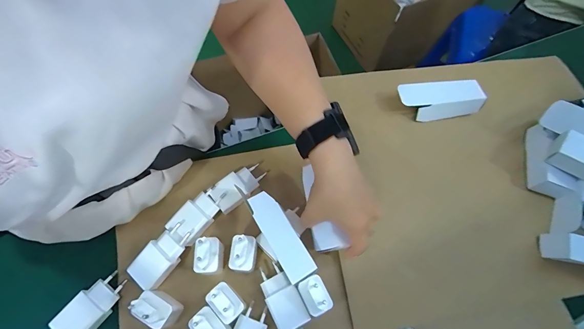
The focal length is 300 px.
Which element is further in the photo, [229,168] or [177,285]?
[229,168]

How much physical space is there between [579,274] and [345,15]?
1.314 m

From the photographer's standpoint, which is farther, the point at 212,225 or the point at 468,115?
the point at 468,115

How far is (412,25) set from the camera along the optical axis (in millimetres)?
1212

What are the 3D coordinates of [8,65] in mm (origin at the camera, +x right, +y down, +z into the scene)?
(-123, -43, 131)

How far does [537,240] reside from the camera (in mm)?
414

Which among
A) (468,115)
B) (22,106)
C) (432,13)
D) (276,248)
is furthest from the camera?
(432,13)

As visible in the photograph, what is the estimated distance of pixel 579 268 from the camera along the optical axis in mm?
403

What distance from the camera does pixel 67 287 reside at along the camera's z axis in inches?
15.08

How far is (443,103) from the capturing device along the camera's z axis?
0.460 m

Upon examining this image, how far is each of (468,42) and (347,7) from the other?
587 mm

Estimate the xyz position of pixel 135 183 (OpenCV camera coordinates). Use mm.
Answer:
(-163, 19, 314)

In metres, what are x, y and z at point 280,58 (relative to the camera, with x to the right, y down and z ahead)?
(-0.011, -0.106, 0.301)

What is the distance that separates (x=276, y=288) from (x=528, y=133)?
45.0 cm

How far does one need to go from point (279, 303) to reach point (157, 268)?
14.8cm

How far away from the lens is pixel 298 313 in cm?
34.5

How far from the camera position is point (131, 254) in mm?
386

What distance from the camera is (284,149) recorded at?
457mm

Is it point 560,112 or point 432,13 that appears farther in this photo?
point 432,13

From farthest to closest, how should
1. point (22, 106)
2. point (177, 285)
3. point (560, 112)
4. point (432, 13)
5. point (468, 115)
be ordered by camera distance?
point (432, 13) → point (468, 115) → point (560, 112) → point (177, 285) → point (22, 106)

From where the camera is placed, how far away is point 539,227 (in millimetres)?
423

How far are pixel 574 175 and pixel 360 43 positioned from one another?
1.148m

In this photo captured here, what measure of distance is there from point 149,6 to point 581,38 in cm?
100.9
